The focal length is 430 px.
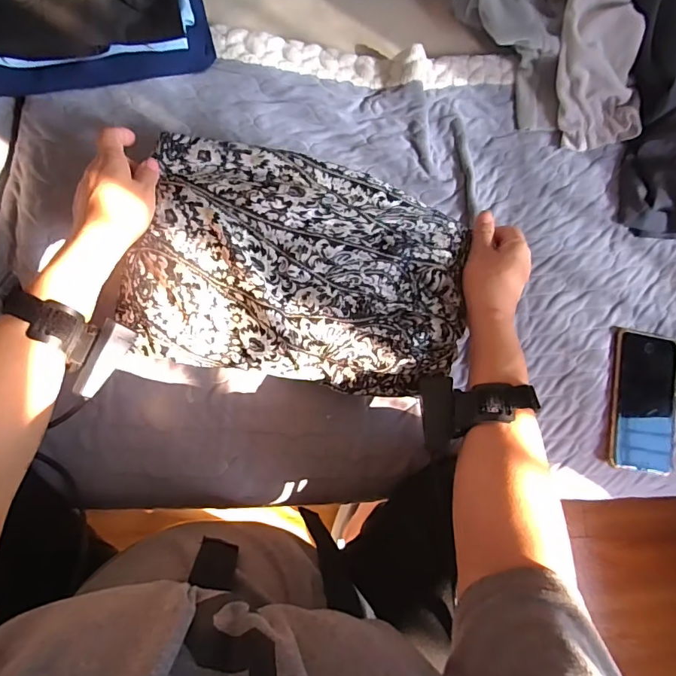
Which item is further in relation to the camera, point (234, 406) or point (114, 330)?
point (234, 406)

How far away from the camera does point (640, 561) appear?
3.578 ft

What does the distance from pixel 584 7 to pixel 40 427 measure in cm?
72.2

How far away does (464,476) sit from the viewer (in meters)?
0.398

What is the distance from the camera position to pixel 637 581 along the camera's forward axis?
1.091 meters

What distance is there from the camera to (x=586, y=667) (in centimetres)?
26.8

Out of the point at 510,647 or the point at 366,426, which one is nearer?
the point at 510,647

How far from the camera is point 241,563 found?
358mm

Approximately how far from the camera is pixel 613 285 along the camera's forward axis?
0.574 m

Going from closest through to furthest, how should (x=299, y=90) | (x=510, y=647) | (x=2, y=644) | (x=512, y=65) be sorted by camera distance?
(x=2, y=644) < (x=510, y=647) < (x=299, y=90) < (x=512, y=65)

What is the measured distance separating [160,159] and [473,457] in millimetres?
425

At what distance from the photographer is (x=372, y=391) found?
0.452 meters

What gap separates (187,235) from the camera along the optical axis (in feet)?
1.393

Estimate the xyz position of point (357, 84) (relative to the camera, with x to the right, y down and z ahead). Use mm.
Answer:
(23, -313, 529)

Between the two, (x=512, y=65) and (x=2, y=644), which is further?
(x=512, y=65)

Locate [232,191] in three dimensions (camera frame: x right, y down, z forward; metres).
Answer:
(-0.108, -0.149, 0.431)

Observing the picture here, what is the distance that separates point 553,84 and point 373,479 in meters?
0.537

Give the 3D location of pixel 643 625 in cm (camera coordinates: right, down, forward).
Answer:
(71.4, 67.5, 109.2)

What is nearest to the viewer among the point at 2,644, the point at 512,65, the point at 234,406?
the point at 2,644

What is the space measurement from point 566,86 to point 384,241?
33.1 centimetres

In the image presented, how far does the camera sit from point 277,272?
0.435 m

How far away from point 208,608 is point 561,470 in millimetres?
456

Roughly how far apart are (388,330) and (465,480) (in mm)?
150
